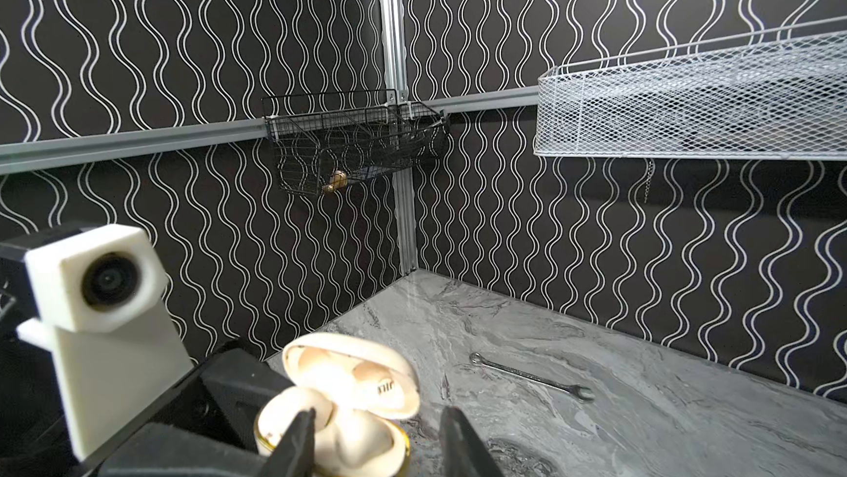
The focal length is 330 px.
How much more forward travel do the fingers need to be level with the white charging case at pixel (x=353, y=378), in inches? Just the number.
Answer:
0.8
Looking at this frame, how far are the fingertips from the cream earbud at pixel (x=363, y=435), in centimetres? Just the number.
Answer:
0.4
